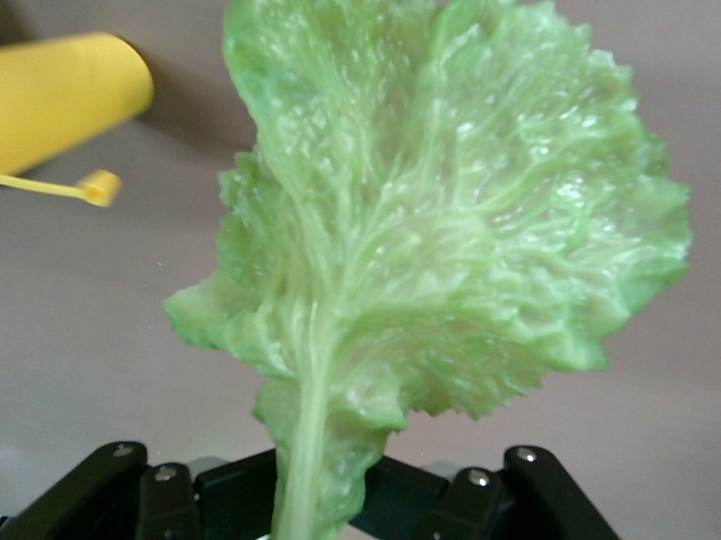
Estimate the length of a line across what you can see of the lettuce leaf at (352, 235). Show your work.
Actual size ≈ 10.4 cm
Edges: (171, 324), (636, 98)
Apparent size = sqrt((636 - 171)^2 + (324 - 98)^2) = 517 px
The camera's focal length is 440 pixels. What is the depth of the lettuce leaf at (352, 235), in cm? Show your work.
Depth = focal length * actual size / apparent size = 440 * 10.4 / 517 = 8.9 cm
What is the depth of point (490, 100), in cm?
8.0
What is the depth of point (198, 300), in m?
0.099
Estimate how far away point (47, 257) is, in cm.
38.1
